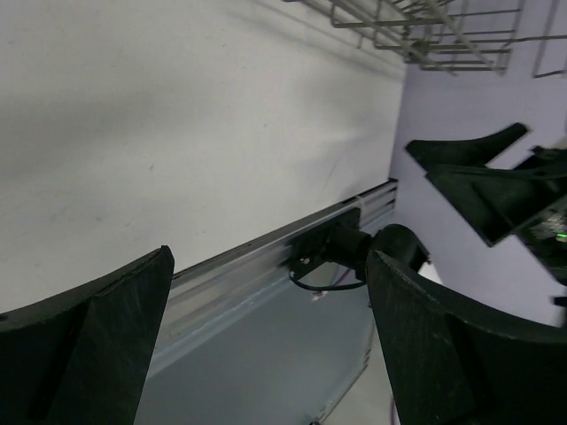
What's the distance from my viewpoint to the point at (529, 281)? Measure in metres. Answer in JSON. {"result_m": 0.666}
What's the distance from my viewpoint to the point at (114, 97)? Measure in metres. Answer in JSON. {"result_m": 0.252}
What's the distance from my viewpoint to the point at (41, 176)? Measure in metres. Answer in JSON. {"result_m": 0.229}
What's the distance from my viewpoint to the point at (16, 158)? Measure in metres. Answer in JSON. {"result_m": 0.215}
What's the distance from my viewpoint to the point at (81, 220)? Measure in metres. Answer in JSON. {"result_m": 0.257}
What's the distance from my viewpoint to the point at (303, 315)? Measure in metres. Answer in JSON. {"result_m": 0.591}
